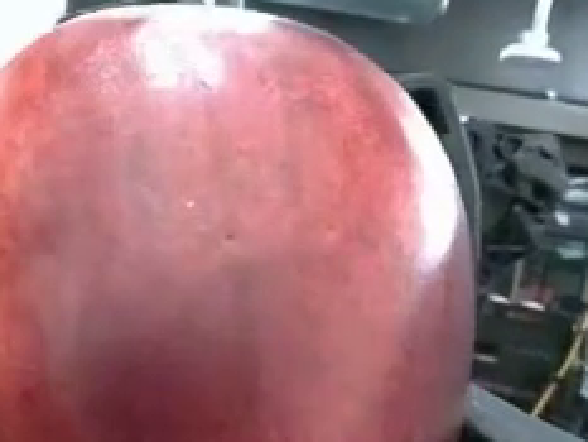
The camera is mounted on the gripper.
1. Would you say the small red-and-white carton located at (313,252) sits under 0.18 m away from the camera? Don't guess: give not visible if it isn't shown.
not visible
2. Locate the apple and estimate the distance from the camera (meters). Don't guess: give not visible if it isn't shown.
(200,339), 0.076 m
